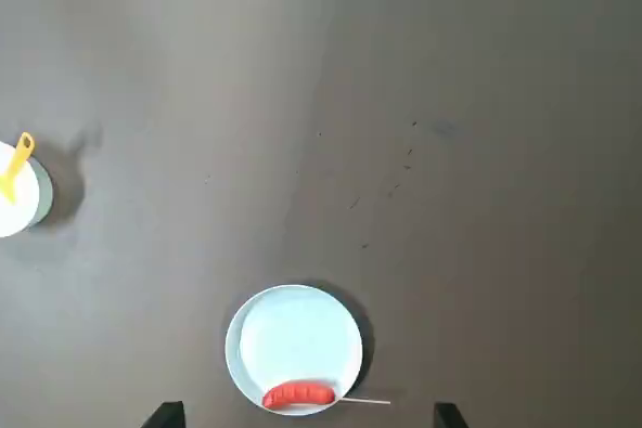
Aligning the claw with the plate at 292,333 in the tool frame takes 0.05 m left and 0.09 m down.
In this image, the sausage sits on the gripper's left.
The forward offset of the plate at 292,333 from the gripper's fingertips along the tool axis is 0.41 m.
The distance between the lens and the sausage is 0.56 m.
